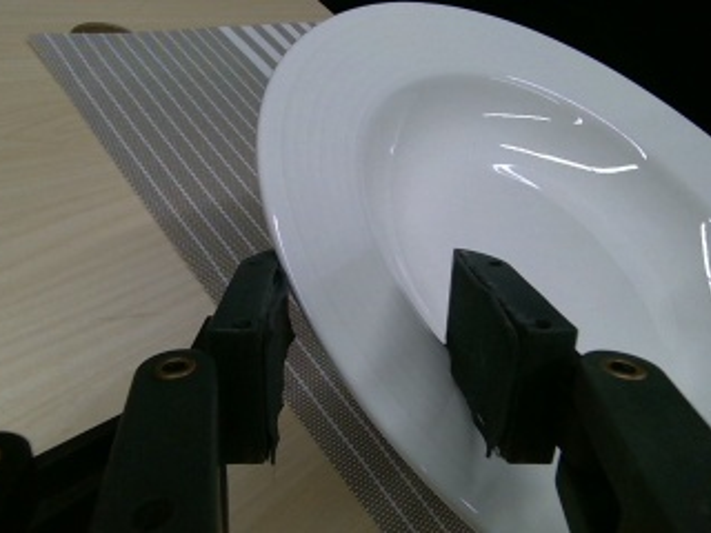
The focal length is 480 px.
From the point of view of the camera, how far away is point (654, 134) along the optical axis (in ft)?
0.668

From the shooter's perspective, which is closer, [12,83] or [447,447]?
[447,447]

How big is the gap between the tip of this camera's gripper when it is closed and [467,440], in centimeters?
3.9

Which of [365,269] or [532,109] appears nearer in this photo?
[365,269]

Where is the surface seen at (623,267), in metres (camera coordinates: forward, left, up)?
(0.189, -0.102, 0.000)

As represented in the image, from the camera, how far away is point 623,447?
0.188 ft

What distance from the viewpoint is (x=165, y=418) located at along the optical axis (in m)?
0.059

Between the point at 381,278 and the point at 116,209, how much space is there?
0.212 metres

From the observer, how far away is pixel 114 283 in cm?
23.2

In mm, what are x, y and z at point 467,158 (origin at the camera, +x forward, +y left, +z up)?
(182, -41, 40)

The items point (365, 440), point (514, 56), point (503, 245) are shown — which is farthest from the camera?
point (365, 440)

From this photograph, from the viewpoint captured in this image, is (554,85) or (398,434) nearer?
(398,434)

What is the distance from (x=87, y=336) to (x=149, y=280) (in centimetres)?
4.1

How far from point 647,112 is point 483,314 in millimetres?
175

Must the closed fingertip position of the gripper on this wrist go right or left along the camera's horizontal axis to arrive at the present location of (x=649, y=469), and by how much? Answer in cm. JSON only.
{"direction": "right", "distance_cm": 2.8}

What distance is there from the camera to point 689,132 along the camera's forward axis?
208 millimetres

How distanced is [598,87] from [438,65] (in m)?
0.080

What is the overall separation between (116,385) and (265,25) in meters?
0.365

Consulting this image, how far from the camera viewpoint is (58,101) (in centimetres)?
29.1

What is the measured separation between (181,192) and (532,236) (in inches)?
7.89

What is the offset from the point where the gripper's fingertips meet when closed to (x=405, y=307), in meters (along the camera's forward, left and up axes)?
(-0.015, -0.006, -0.001)

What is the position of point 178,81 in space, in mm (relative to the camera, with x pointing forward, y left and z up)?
(347, 130, 136)

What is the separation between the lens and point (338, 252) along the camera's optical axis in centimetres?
9.8

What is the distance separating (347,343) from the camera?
0.090 m

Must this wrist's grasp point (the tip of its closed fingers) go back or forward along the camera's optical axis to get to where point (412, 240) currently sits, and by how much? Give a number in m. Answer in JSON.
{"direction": "forward", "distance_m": 0.039}

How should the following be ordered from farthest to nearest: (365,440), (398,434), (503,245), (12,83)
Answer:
1. (12,83)
2. (365,440)
3. (503,245)
4. (398,434)

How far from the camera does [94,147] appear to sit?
0.917 ft
